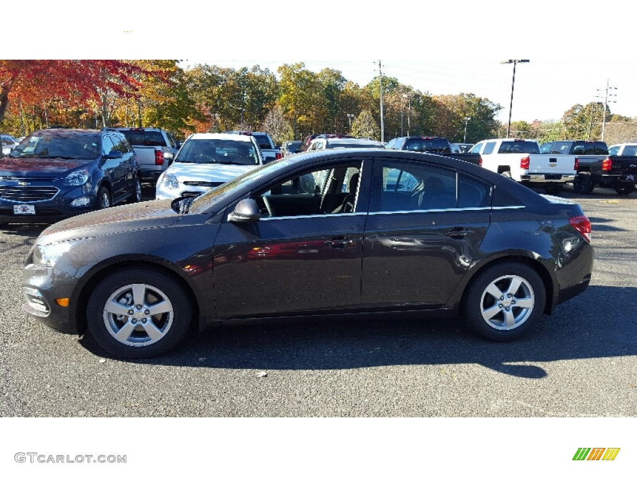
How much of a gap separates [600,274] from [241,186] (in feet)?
16.2

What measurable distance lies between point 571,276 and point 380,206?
1.81 m

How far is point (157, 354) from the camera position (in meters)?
3.93

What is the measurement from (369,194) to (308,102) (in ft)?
178

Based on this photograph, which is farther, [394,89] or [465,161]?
[394,89]

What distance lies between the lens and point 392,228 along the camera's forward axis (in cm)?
407

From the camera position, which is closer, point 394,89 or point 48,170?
point 48,170

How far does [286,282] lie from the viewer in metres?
3.95

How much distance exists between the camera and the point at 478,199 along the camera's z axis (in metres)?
4.33

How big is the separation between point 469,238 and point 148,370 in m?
2.71

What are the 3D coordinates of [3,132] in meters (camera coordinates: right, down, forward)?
(-25.29, -8.51, 40.81)

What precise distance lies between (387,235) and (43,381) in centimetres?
271

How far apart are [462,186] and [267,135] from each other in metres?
19.2

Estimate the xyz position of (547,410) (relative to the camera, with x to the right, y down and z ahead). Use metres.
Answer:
(1.48, 1.12, 3.29)

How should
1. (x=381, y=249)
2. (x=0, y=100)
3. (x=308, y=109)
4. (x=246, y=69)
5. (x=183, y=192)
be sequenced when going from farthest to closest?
1. (x=246, y=69)
2. (x=308, y=109)
3. (x=0, y=100)
4. (x=183, y=192)
5. (x=381, y=249)

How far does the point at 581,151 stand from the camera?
18672mm

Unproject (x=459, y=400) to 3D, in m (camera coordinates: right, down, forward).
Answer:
(0.94, 1.09, 3.39)

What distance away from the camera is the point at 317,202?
462cm

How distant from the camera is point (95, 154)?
368 inches

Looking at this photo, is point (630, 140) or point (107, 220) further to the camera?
point (630, 140)

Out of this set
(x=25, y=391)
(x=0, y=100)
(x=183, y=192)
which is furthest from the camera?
(x=0, y=100)

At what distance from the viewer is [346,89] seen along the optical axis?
75312 mm

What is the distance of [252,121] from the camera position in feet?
219
